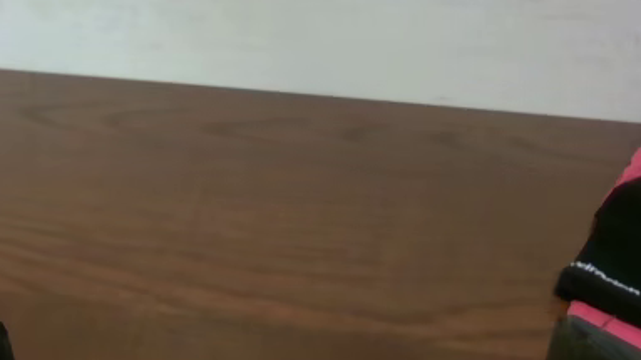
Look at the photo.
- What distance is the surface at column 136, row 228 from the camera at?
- 38.7 cm.
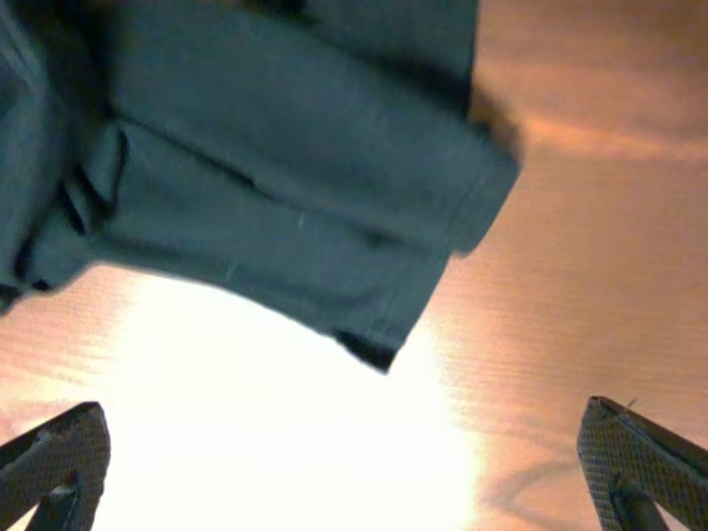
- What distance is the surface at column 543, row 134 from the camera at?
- 25.4 cm.
